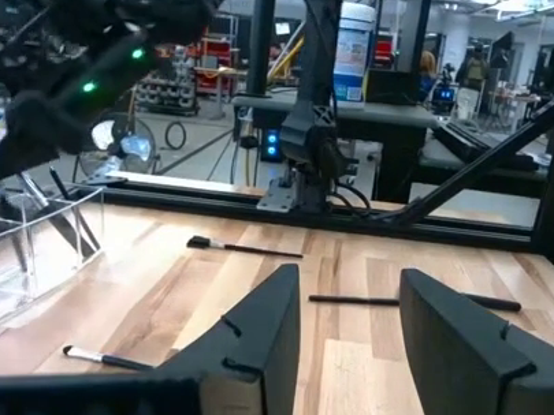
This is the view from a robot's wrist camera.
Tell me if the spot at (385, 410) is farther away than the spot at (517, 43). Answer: No
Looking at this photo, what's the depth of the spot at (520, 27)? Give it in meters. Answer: 3.396 metres
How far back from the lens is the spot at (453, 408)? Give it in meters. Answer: 0.073 metres
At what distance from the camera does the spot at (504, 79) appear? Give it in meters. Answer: 3.515 metres
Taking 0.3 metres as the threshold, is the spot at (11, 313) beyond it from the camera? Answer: Yes
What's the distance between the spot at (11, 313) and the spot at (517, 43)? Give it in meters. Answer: 3.990 metres
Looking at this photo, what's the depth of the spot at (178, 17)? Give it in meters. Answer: 0.462 metres
